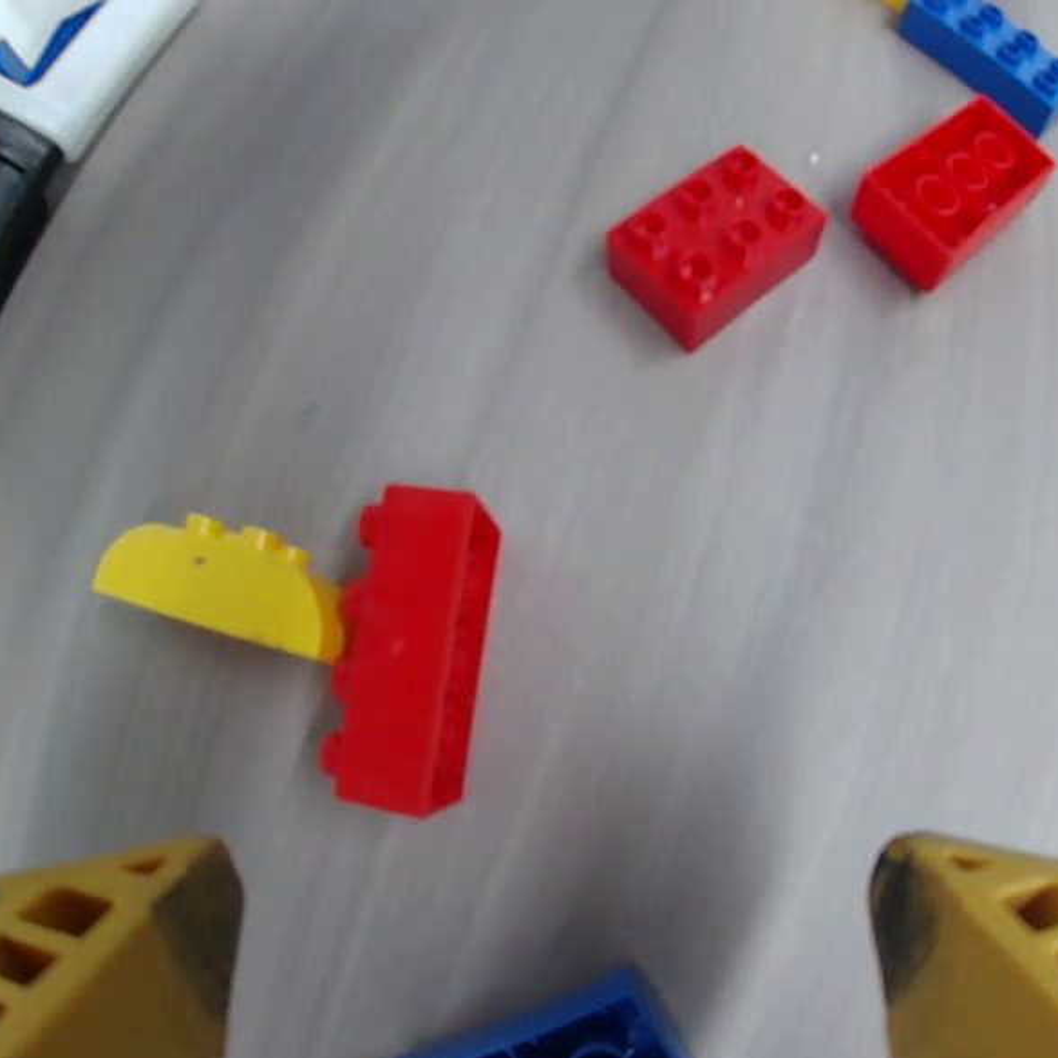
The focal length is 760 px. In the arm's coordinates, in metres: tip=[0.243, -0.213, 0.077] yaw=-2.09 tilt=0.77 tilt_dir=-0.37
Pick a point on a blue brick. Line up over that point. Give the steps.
Blue brick: at (606, 1040)
Going straight down, the gripper lands at: (592, 829)
Gap right in the picture ≈ 0.005 m
Gap up in the picture ≈ -0.047 m
Picture right, in the arm's axes = (cos(yaw), sin(yaw)) = (cos(-2.09), sin(-2.09)) = (-0.496, -0.868)
Picture up, in the arm's axes = (-sin(yaw), cos(yaw)) = (0.868, -0.496)
Move = gap right × picture right + gap up × picture up = 0.005 × (-0.496, -0.868) + (-0.047) × (0.868, -0.496) = (-0.043, 0.019) m
Goal = tip + move = (0.243, -0.213) + (-0.043, 0.019) = (0.200, -0.194) m
Distance to move = √((-0.043)² + 0.019²) = 0.047 m
Lined up to begin with (within 0.02 m)? 0.047 ≥ 0.02, so no
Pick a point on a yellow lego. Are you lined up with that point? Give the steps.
Yellow lego: at (245, 586)
Going straight down, the gripper lands at: (592, 829)
Gap right in the picture ≈ -0.070 m
Gap up in the picture ≈ 0.050 m
Picture right, in the arm's axes = (cos(yaw), sin(yaw)) = (cos(-2.09), sin(-2.09)) = (-0.496, -0.868)
Picture up, in the arm's axes = (-sin(yaw), cos(yaw)) = (0.868, -0.496)
Move = gap right × picture right + gap up × picture up = -0.070 × (-0.496, -0.868) + 0.050 × (0.868, -0.496) = (0.078, 0.036) m
Goal = tip + move = (0.243, -0.213) + (0.078, 0.036) = (0.321, -0.177) m
Distance to move = √(0.078² + 0.036²) = 0.086 m
Lined up (within 0.02 m)? 0.086 ≥ 0.02, so no
